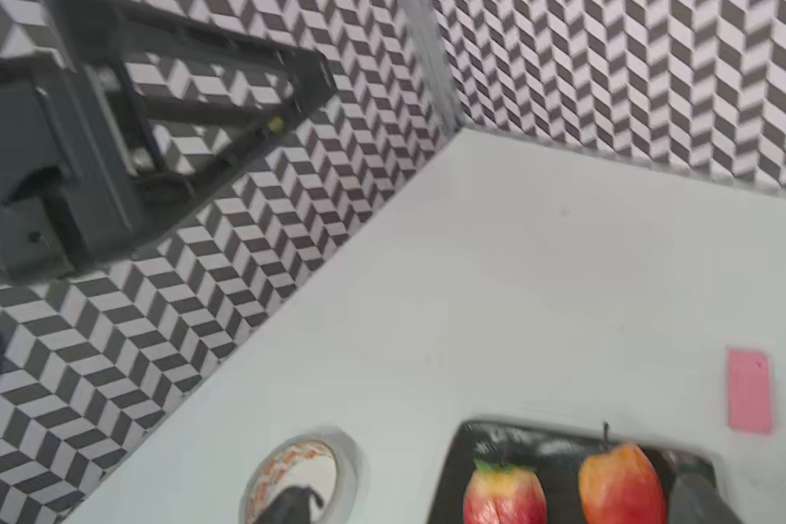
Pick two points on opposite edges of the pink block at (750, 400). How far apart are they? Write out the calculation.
Actual span ≈ 6.2 cm
Opposite edges: (750, 350), (750, 432)
Span in pixels = 432 - 350 = 82 px
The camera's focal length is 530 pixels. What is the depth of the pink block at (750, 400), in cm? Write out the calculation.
Distance from the camera = focal length × actual span / span in pixels = 530 × 6.2 / 82 = 40.1 cm
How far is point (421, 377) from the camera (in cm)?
49.7
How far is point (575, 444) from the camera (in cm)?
40.5
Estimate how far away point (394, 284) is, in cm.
59.5
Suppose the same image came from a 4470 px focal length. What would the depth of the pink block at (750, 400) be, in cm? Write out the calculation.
Distance from the camera = focal length × actual span / span in pixels = 4470 × 6.2 / 82 = 338.0 cm
